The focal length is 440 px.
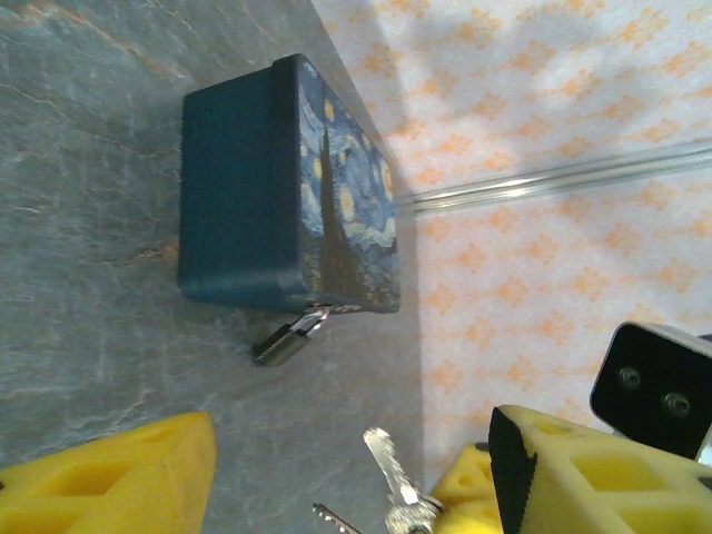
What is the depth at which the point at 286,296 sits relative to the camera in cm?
22.2

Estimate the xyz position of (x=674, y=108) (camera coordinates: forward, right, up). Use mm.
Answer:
(646, 483, 238)

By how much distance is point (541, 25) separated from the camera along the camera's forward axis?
524 mm

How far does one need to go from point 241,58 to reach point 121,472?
0.31 metres

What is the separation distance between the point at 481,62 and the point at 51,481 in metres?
0.64

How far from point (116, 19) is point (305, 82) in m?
0.10

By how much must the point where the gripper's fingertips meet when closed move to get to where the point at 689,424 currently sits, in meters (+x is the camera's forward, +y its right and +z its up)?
(0.054, 0.114, -0.018)

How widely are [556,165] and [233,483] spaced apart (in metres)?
0.75

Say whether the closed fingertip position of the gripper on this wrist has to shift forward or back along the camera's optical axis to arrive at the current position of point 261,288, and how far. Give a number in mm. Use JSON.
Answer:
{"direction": "forward", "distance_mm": 121}

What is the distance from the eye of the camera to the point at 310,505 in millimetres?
330

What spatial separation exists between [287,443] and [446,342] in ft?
1.70

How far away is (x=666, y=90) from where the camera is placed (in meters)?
0.61

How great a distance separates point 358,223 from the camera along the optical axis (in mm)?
282

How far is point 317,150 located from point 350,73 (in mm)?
413

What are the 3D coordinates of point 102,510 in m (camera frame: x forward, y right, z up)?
(0.057, -0.033, -0.032)

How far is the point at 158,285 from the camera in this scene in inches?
8.54

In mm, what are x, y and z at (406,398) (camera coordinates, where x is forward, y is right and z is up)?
(619, 79, -185)

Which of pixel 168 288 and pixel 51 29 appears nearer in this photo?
pixel 51 29

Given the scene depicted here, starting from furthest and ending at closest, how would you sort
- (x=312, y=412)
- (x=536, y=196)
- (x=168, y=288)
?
(x=536, y=196) → (x=312, y=412) → (x=168, y=288)

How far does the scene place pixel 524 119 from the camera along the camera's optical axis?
676mm

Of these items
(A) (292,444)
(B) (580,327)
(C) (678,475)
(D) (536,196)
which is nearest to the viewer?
(C) (678,475)

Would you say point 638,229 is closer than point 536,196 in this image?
Yes

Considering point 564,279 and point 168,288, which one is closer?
point 168,288

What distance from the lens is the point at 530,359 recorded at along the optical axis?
71.8 cm

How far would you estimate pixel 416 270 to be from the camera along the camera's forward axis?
0.78 m

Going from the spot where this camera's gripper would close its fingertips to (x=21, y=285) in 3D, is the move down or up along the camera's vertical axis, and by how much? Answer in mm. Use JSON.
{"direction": "up", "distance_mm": 28}

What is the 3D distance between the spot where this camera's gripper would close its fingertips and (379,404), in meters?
0.43
